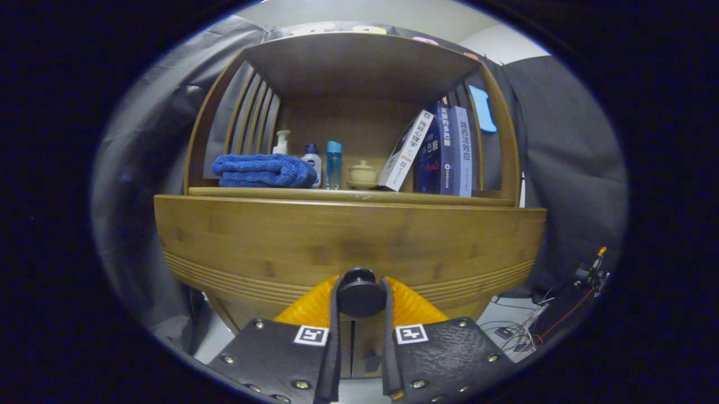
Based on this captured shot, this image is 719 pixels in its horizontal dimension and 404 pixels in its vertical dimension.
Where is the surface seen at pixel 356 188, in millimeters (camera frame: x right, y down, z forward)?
(-17, -60, 462)

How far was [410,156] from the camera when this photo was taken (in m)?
0.397

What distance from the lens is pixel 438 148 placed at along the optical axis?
15.41 inches

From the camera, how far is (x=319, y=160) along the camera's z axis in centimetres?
47.7

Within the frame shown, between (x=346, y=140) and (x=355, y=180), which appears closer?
(x=355, y=180)

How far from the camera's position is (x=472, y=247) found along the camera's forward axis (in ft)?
0.548

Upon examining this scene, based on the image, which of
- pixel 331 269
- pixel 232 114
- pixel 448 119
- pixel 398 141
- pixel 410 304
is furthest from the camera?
pixel 398 141

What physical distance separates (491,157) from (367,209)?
2.673 feet

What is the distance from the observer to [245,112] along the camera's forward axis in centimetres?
30.8

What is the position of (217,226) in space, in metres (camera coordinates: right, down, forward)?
(-0.143, 0.020, 0.139)

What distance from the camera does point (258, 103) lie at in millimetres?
342

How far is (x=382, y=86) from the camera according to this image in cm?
44.1

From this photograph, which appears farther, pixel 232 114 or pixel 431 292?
pixel 232 114

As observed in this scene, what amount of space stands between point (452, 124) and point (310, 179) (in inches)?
14.07

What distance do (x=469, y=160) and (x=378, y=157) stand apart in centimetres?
28.7

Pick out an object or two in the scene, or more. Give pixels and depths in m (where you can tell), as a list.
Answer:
- round dark knob (359, 292): 0.120 m
- pump bottle (281, 143): 0.448 m
- folded blue towel (262, 170): 0.249 m
- lidded cup (363, 173): 0.450 m
- countertop (348, 194)

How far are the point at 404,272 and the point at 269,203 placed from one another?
141mm

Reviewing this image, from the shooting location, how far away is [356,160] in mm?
555
